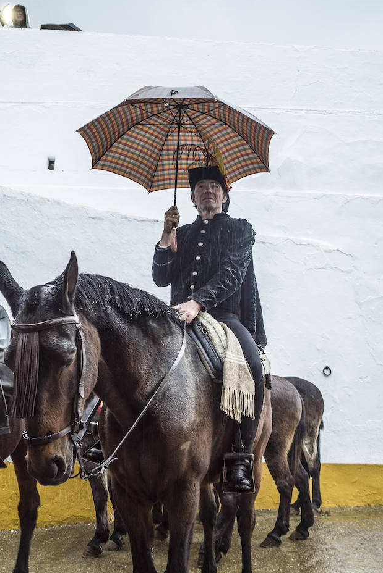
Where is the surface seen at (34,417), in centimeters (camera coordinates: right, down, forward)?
(-60, 50, 207)

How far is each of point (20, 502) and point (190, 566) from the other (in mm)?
1692

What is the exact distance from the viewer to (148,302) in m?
2.69

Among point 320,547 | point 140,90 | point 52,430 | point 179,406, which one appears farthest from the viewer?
point 320,547

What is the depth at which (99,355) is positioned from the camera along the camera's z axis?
8.10 feet

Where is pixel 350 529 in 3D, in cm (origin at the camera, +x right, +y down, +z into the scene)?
(173, 264, 578)

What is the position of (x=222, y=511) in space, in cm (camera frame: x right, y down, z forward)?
(27, 197, 467)

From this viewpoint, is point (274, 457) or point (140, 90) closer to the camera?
point (140, 90)

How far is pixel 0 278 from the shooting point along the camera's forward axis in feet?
8.02

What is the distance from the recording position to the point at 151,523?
2739mm

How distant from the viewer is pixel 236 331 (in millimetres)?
3515

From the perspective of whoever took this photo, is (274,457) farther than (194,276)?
Yes

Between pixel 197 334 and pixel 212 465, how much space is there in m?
0.85

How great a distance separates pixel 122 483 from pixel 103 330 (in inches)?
31.4

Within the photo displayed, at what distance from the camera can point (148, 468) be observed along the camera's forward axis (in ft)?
8.32

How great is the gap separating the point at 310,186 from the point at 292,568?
192 inches

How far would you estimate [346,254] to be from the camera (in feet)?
23.6

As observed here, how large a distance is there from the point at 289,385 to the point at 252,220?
8.07ft

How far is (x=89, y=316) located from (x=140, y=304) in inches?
12.2

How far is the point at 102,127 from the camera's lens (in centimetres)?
367

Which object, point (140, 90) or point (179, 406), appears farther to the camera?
point (140, 90)

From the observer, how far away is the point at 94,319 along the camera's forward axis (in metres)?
2.44

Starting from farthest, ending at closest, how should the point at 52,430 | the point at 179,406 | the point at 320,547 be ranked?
the point at 320,547, the point at 179,406, the point at 52,430
